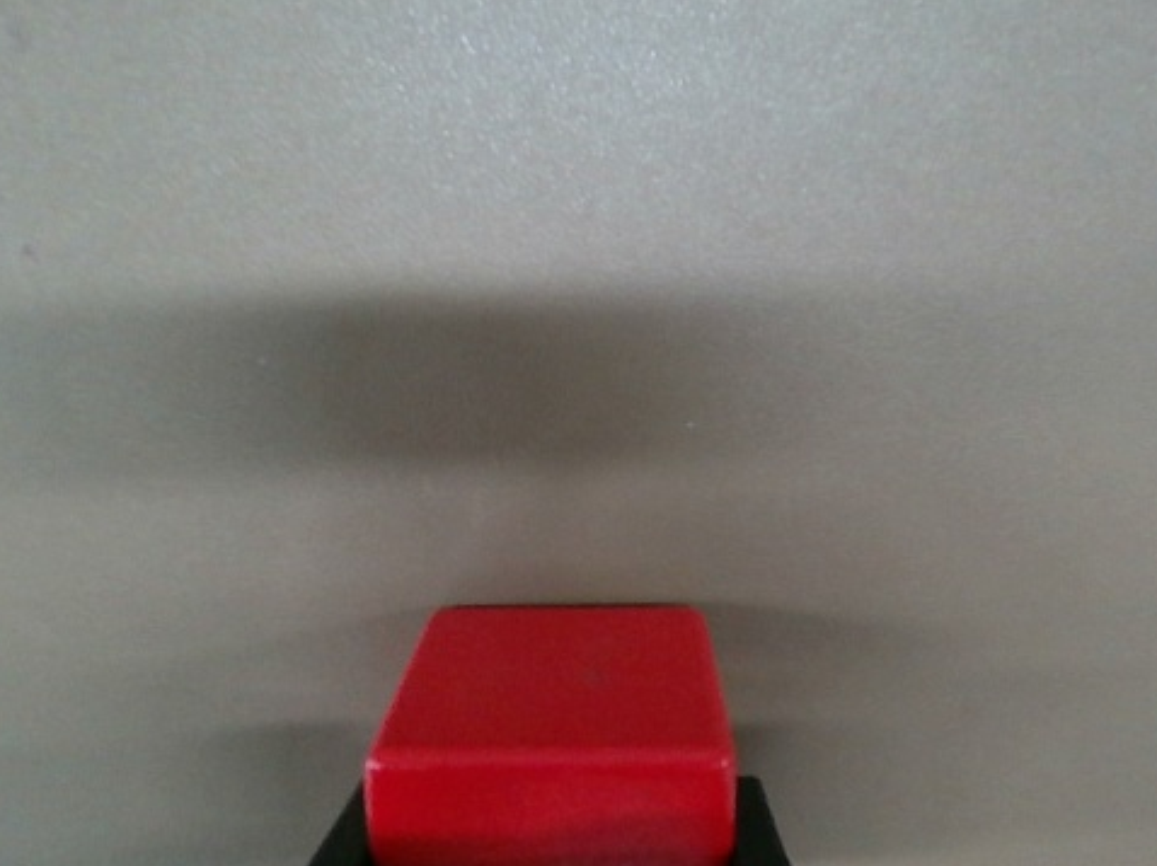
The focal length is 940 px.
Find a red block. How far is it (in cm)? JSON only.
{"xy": [550, 772], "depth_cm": 12.5}
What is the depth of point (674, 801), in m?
0.126
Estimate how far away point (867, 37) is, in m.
0.144
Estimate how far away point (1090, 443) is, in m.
0.165
